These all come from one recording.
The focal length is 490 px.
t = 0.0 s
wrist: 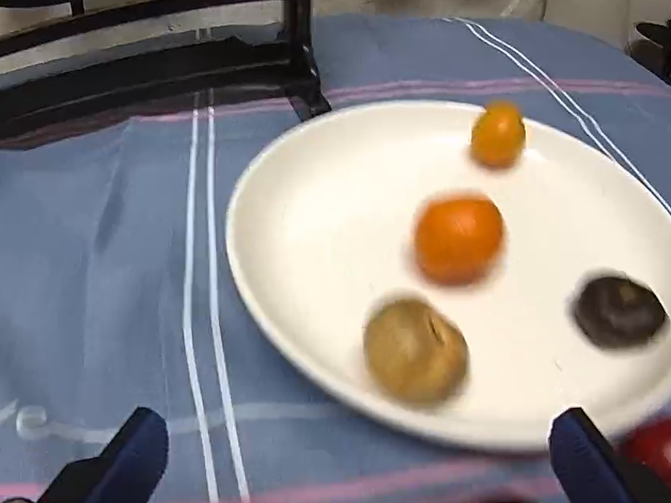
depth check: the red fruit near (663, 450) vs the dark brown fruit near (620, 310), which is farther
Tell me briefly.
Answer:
The farther one is the dark brown fruit.
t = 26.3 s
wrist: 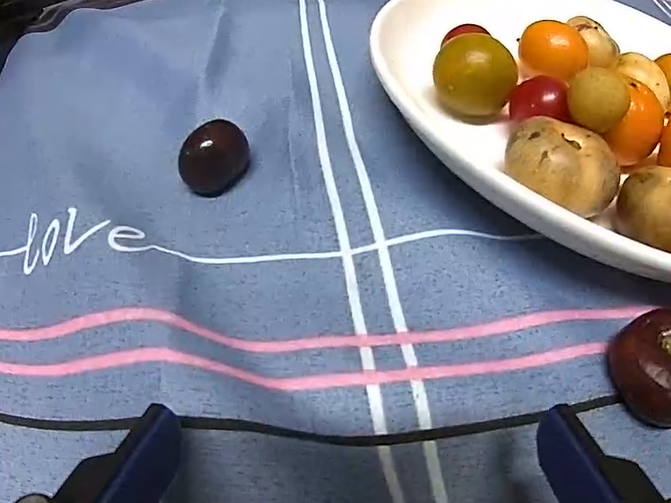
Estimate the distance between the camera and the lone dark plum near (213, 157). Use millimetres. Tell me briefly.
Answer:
184 mm.
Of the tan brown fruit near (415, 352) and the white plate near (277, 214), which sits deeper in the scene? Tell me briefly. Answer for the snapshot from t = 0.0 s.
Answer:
The white plate is further away.
